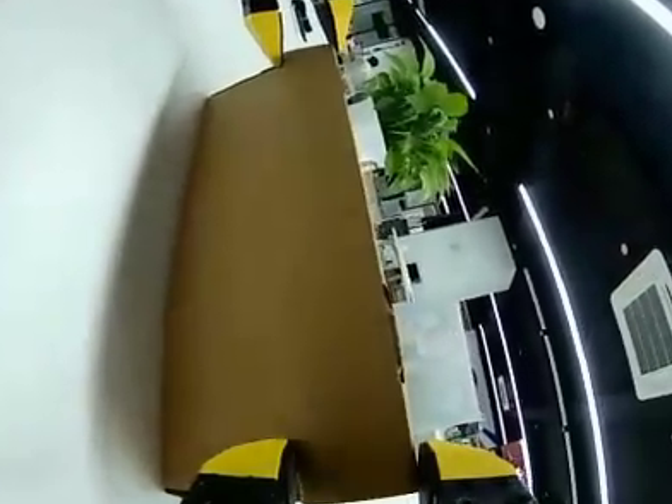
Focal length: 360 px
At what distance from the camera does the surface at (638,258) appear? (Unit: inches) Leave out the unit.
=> 78.8
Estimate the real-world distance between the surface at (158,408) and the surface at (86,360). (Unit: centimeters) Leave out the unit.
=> 4.6
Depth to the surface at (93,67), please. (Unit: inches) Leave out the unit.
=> 5.7
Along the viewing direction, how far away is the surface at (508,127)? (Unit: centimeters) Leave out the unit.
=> 387.9
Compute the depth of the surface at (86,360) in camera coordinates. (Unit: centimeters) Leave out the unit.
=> 11.4
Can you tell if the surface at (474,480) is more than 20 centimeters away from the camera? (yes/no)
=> No.
